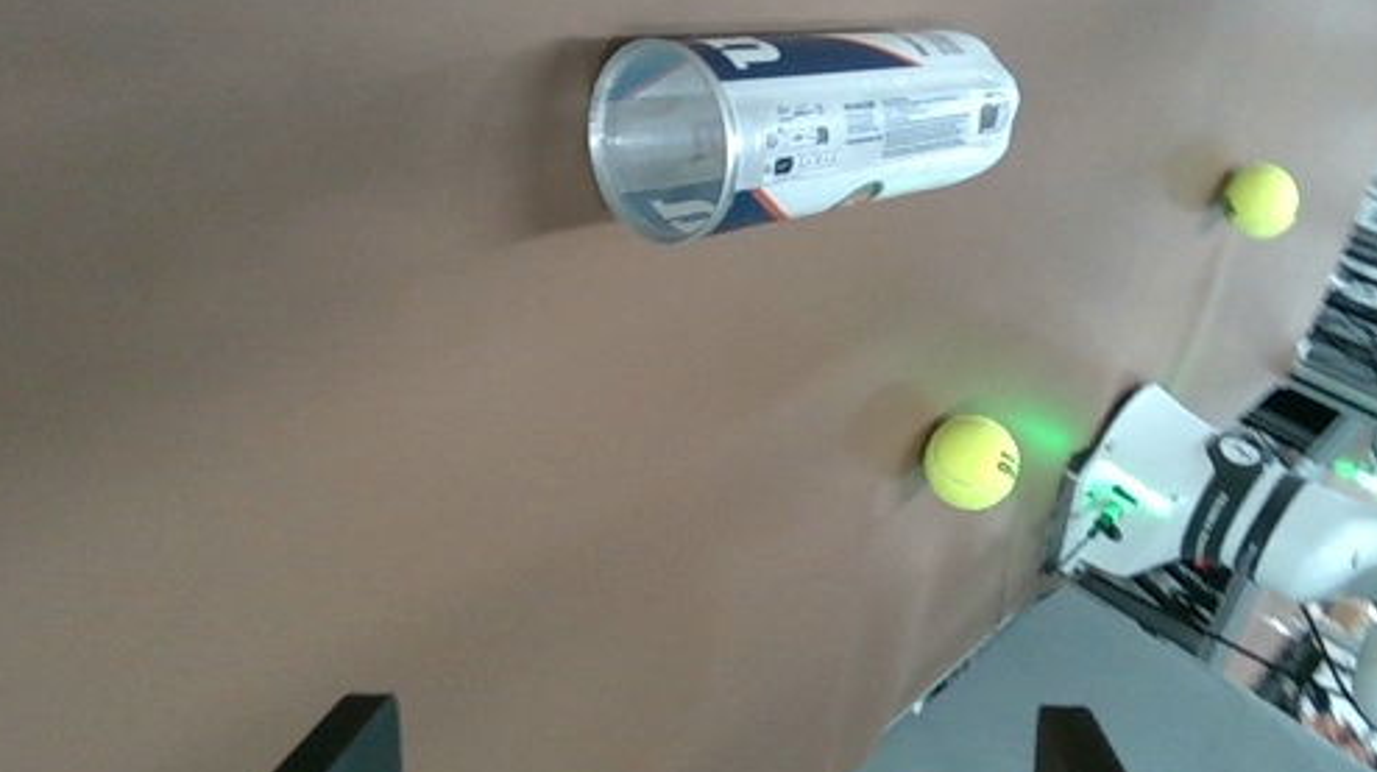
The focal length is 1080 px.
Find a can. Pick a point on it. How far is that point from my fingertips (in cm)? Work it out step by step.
Where the fingertips would meet: at (718, 765), depth ~ 16.4 cm
Can: at (834, 132), depth ~ 42.0 cm
Ahead = object depth - fingertip depth = 42.0 - 16.4 = 25.6 cm
Right of the fingertips ~ 2.9 cm
Down from the fingertips ~ -15.0 cm
Straight-line distance = sqrt(ahead**2 + right**2 + down**2) = sqrt(25.6**2 + 2.9**2 + (-15.0)**2) = 29.8 cm
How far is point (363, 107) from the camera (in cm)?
34.6
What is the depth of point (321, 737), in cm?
13.8
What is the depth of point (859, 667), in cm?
87.8
